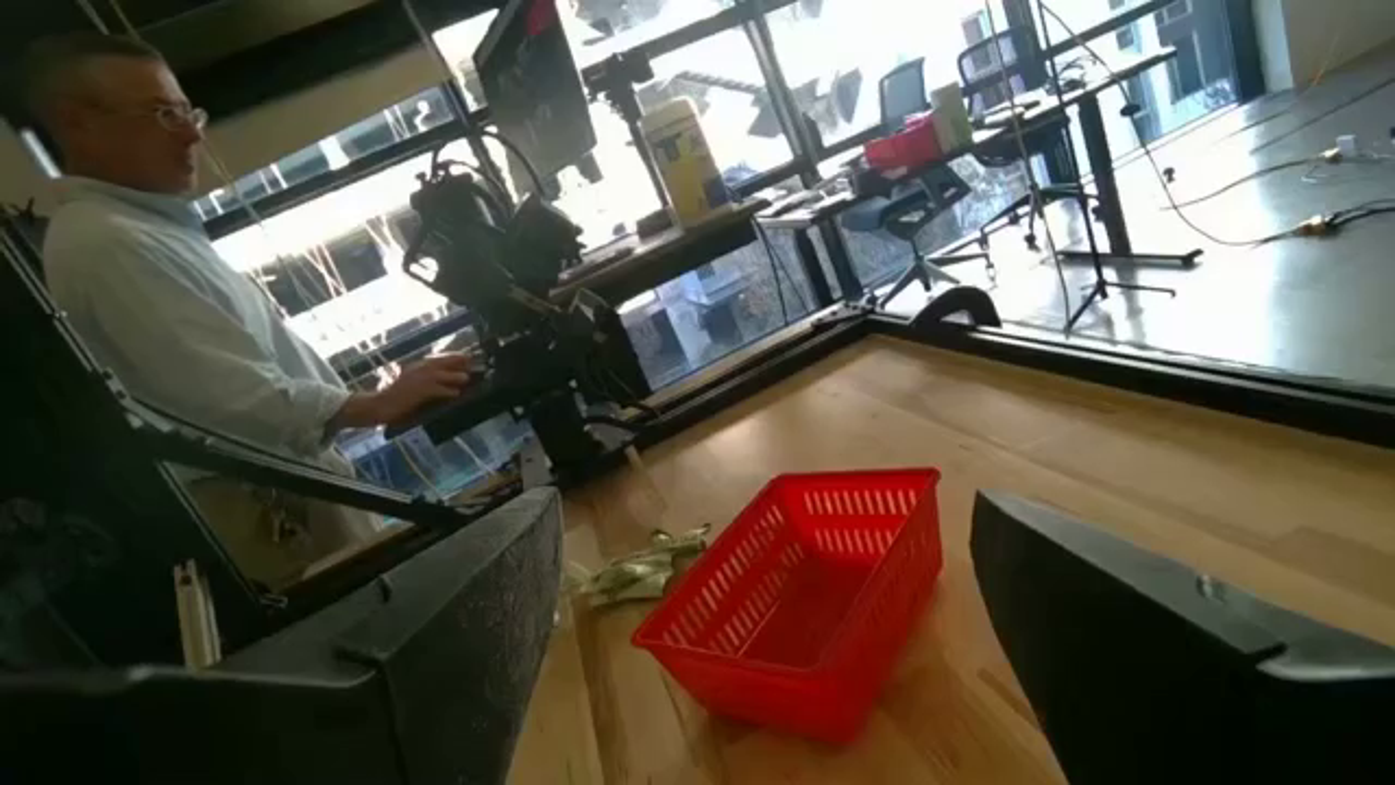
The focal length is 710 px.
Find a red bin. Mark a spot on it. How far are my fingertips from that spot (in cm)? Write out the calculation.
Where the fingertips would meet: pixel (779, 516), depth ≈ 10.9 cm
Red bin: pixel (807, 587), depth ≈ 41.7 cm
Ahead = object depth - fingertip depth = 41.7 - 10.9 = 30.8 cm
Right of the fingertips ≈ 4.6 cm
Down from the fingertips ≈ 9.4 cm
Straight-line distance = √(ahead² + right² + down²) = √(30.8² + 4.6² + 9.4²) = 32.5 cm
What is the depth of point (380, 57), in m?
2.664
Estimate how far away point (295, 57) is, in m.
2.601
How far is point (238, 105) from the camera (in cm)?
258.8
